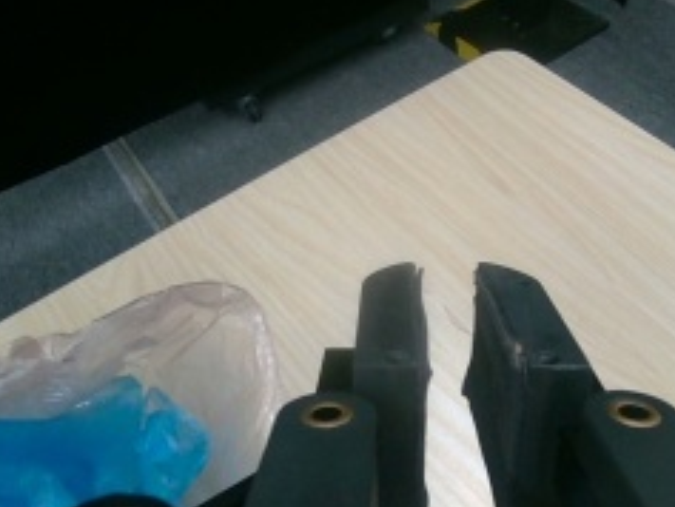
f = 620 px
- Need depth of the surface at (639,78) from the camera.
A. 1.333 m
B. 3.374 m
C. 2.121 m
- A
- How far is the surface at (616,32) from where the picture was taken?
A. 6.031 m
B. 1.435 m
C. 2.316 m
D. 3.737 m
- B
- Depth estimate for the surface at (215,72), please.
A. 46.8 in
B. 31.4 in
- A
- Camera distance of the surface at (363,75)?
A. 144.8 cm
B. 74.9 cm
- A
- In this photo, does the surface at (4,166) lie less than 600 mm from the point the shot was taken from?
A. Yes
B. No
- B
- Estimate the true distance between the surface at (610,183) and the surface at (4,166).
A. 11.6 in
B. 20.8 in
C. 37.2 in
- C
